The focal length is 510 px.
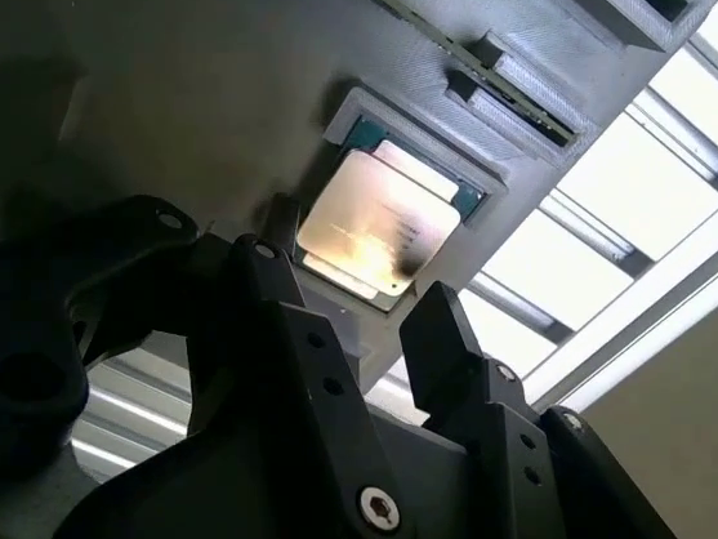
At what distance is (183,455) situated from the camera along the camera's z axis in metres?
0.065

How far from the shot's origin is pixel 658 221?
0.613 ft

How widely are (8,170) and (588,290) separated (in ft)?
0.698

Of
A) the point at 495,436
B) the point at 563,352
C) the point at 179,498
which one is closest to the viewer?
the point at 179,498

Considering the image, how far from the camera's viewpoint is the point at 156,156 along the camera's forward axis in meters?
0.162

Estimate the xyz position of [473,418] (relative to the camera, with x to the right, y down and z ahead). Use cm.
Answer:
(2.3, 3.0, 10.3)

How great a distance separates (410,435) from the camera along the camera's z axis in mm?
86

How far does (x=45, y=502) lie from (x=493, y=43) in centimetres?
14.6

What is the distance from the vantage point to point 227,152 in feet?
0.533

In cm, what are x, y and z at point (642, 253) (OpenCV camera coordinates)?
(10.6, -0.6, 19.4)

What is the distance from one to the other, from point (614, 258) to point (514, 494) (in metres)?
0.143

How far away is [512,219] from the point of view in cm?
17.5

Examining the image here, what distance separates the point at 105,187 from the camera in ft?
0.549

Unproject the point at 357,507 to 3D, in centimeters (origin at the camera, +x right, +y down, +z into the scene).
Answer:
(0.0, 2.8, 6.0)

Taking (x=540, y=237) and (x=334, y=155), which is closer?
(x=334, y=155)

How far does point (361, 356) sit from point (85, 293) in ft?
0.451

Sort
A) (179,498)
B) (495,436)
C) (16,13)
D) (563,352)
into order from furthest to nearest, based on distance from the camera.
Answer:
(563,352)
(16,13)
(495,436)
(179,498)

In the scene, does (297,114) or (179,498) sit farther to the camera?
(297,114)

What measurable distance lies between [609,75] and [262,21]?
0.335ft

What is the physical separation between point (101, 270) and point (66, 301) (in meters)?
0.010

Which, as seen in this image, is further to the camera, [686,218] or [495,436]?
[686,218]

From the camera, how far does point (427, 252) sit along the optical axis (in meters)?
0.166

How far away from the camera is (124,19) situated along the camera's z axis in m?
0.142
